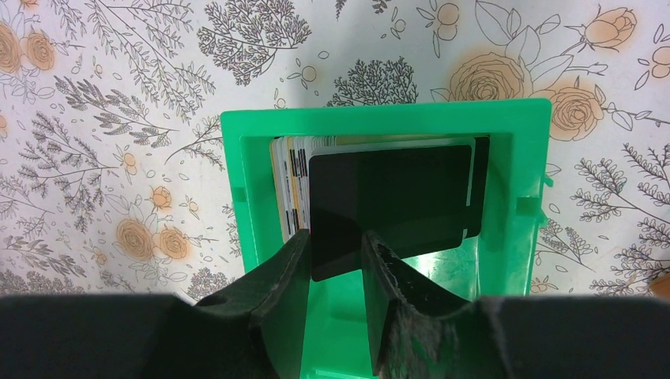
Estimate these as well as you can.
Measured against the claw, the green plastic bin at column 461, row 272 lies right.
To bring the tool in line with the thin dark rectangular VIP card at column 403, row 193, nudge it right.
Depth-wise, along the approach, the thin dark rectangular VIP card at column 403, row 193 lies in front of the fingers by 15 mm.
